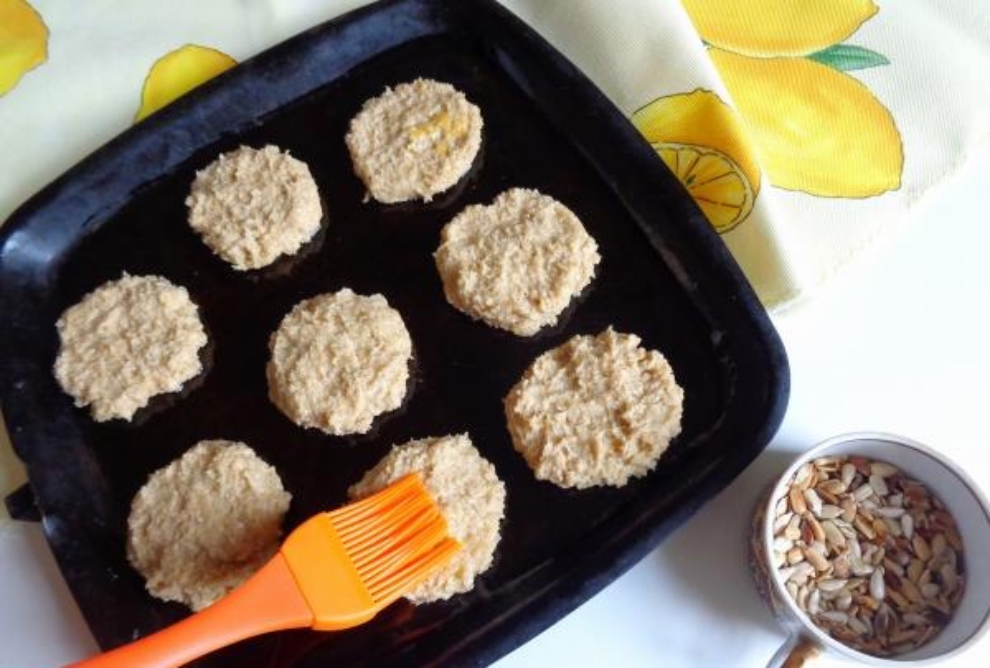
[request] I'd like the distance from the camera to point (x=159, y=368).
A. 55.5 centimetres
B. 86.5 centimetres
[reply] A.
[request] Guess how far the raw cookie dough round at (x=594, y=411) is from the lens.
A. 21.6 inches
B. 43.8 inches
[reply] A.
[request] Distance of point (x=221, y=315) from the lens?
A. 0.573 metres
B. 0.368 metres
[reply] A.
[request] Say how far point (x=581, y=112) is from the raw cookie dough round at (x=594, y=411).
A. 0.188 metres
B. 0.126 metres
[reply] B.
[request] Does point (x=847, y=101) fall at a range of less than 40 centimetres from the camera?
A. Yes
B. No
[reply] B.
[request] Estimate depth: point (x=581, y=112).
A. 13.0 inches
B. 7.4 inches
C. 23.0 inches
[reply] C.
